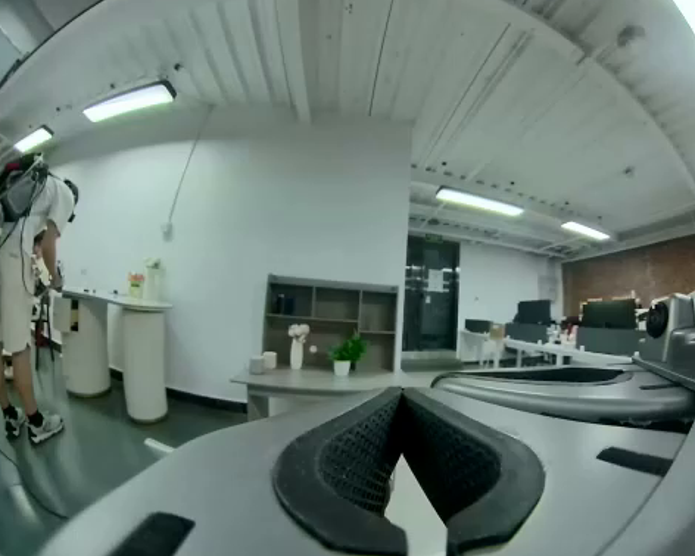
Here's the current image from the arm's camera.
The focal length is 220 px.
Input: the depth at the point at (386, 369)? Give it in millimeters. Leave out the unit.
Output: 1446
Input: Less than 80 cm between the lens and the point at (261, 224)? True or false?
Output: False.
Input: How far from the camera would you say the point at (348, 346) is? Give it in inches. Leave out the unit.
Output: 51.5
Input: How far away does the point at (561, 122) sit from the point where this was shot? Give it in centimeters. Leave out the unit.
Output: 116.0
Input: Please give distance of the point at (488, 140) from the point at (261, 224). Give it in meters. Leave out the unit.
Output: 2.270
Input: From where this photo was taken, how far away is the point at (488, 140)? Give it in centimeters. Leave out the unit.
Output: 174.7
